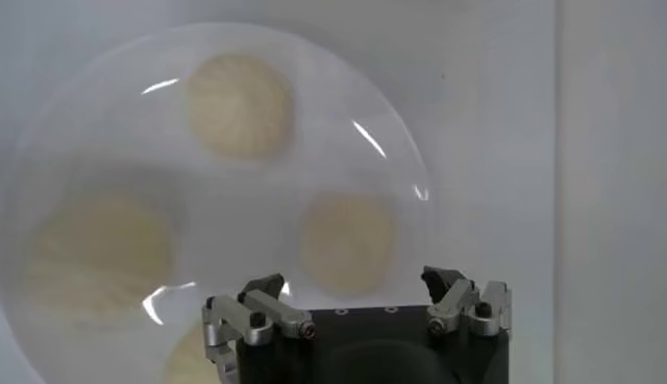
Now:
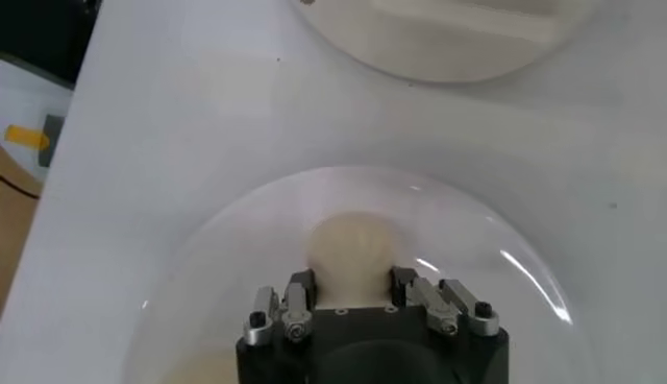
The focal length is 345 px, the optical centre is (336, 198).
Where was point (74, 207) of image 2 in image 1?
out of view
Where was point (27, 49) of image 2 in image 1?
out of view
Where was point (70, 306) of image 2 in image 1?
out of view
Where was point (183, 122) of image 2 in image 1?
out of view
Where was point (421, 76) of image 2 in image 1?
out of view
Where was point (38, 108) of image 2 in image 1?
out of view
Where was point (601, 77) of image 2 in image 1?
out of view
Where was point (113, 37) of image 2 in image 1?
out of view
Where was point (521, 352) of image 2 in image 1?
[388, 186]
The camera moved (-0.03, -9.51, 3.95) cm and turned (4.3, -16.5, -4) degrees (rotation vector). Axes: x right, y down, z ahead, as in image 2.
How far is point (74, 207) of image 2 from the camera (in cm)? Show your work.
Same point in image 1: out of view, so can't triangulate
Depth ≈ 25.8 cm
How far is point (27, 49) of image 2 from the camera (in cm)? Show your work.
Same point in image 1: out of view, so can't triangulate
Depth ≈ 58.7 cm
